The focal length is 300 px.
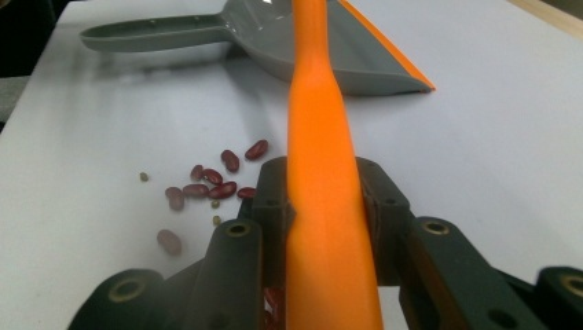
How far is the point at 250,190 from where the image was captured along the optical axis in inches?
6.65

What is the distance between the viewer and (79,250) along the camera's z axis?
0.484 ft

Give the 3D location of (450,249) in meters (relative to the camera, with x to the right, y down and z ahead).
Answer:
(0.032, 0.017, 0.061)

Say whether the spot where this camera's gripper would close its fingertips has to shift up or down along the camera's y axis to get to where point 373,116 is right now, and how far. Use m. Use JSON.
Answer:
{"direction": "up", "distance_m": 0.041}

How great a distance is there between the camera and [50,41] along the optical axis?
11.27 inches

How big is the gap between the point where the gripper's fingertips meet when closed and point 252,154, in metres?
0.081

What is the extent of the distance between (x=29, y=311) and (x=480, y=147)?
0.842ft

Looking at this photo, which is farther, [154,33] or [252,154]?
[154,33]

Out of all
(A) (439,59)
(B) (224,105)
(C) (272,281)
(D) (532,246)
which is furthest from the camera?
(A) (439,59)

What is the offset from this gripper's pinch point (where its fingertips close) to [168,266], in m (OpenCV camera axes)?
(-0.067, 0.042, 0.030)

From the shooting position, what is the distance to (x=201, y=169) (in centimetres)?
18.0

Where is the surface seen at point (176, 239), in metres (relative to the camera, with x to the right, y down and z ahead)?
(-0.058, 0.038, 0.151)

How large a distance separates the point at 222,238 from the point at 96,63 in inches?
10.60

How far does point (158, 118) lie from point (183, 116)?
17mm

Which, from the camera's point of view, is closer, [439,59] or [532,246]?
[532,246]

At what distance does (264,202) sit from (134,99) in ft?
0.648

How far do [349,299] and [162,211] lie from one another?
0.128m

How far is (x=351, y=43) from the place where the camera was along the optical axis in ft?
0.906

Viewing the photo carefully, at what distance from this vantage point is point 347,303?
0.211 feet

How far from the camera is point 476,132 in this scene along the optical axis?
0.666 feet

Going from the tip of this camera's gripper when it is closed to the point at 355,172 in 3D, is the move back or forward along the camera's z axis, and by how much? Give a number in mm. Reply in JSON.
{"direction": "back", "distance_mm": 25}

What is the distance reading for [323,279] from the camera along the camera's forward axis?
0.068m

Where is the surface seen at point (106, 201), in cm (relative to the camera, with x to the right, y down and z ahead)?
(-10.4, 2.1, 16.7)

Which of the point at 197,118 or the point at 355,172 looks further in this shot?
the point at 197,118

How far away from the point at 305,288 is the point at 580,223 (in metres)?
0.174

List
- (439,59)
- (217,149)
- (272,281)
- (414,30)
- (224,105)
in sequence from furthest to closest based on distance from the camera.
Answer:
(414,30) > (439,59) > (224,105) > (217,149) > (272,281)

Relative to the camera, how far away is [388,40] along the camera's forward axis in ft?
0.924
